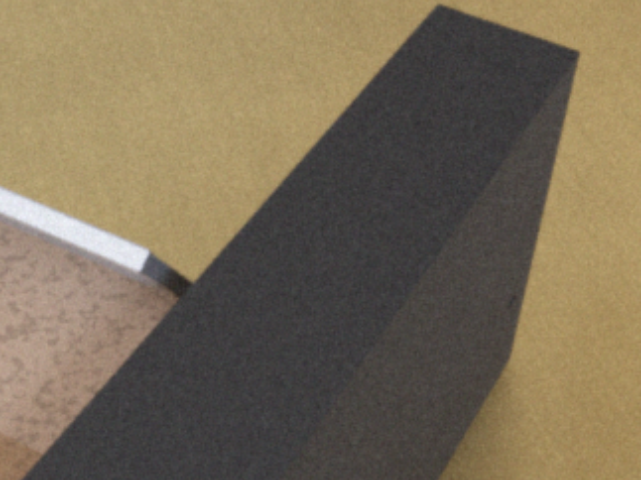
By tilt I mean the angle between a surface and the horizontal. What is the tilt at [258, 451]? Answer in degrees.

0

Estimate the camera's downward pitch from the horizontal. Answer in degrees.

45

